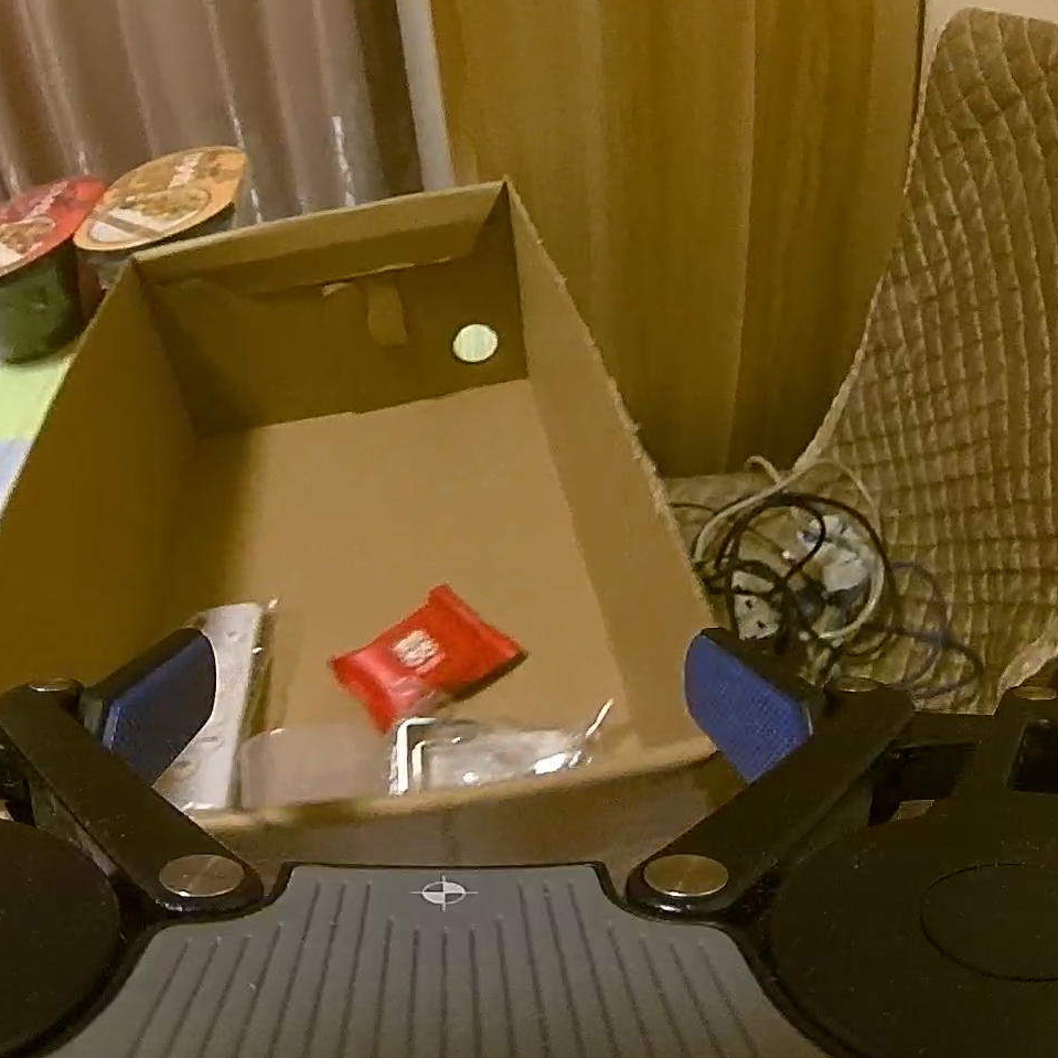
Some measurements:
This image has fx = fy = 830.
Q1. Give an estimate of the overall length of the red packet. Measure in centimeters. Round it.
A1. 6

Q2. Depth to the red packet, please. Measure in centimeters. Round it.
A2. 33

Q3. What's the spatial distance between the red packet at [441, 650] and the cardboard box at [269, 420] in centimeters? Round it.
A3. 21

